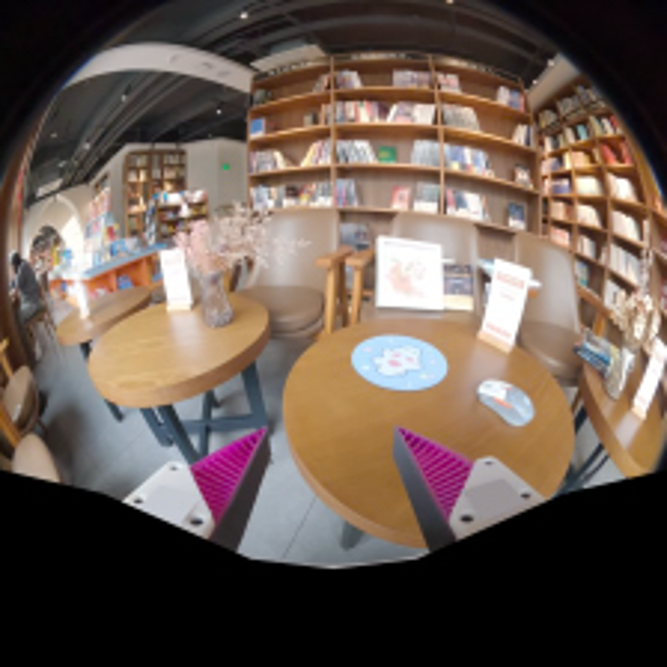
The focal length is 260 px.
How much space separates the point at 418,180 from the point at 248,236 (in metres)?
1.948

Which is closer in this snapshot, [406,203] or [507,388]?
[507,388]

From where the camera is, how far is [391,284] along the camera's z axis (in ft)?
3.375

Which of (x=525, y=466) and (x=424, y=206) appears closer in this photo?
(x=525, y=466)

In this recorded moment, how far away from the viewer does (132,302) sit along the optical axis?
2.808ft

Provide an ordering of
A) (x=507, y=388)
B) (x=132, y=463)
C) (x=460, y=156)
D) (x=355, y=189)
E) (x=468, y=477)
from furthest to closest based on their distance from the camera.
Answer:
(x=355, y=189), (x=460, y=156), (x=132, y=463), (x=507, y=388), (x=468, y=477)

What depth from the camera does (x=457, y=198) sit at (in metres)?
1.642

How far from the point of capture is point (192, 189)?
176.16 inches

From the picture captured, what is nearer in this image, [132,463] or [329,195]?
[132,463]

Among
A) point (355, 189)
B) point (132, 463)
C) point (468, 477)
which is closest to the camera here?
point (468, 477)

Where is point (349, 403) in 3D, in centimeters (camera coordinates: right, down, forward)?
(2.7, 11.9, 42.5)

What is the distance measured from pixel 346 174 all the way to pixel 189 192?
4112mm

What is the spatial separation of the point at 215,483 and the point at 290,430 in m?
0.295

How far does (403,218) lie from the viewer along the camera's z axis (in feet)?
3.830

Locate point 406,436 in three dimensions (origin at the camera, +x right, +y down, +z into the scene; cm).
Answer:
(4.1, 5.9, 13.7)

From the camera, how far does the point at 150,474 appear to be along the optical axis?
721 millimetres

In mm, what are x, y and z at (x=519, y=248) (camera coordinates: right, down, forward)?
(911, -410, 984)

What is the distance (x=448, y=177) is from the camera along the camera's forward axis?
175.1 centimetres

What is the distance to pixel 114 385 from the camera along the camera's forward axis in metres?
0.402

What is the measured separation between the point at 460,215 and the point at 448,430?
187.8 centimetres

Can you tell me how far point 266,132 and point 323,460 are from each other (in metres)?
2.522

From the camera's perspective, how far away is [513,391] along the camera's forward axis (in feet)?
1.218

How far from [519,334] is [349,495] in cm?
99.2
